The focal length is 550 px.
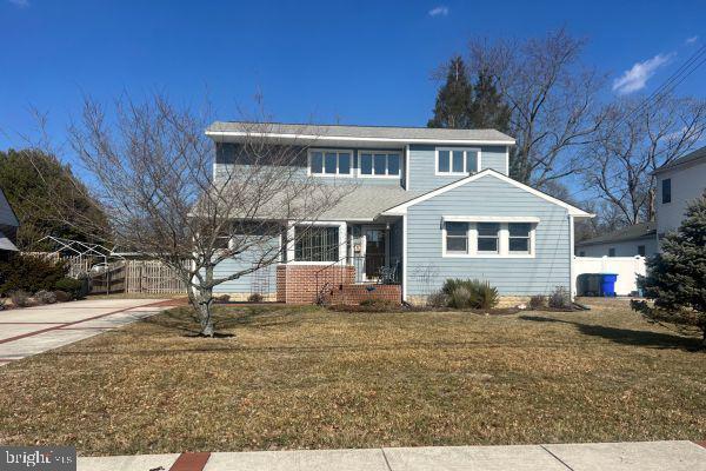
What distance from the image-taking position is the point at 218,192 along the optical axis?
10070mm

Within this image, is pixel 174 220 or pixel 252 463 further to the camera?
pixel 174 220

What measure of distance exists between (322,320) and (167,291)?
1582 centimetres

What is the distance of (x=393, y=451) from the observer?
4.59 meters

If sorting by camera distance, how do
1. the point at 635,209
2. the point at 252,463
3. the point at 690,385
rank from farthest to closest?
the point at 635,209
the point at 690,385
the point at 252,463

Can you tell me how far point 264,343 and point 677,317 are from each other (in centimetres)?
753

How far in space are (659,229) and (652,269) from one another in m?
21.8

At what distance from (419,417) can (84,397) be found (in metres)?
3.78

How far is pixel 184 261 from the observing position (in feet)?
38.0

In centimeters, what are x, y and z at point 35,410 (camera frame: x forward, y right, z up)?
(571, -331, -182)

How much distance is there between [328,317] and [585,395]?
8.57m

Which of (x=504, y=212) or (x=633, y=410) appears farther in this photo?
(x=504, y=212)

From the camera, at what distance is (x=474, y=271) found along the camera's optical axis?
18.2 metres

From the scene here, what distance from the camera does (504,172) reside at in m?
22.0

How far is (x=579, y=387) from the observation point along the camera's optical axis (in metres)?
6.71

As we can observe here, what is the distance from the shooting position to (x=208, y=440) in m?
4.81

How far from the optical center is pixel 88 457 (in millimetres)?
4434

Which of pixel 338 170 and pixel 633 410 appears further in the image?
pixel 338 170

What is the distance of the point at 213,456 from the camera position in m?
4.46

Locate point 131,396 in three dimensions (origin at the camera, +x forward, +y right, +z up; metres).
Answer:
(6.23, -2.52, -1.83)

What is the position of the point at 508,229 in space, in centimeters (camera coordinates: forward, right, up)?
(1834, 522, 22)

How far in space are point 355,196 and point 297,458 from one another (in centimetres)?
1686

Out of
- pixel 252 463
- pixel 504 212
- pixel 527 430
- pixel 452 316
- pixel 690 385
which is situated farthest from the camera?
pixel 504 212
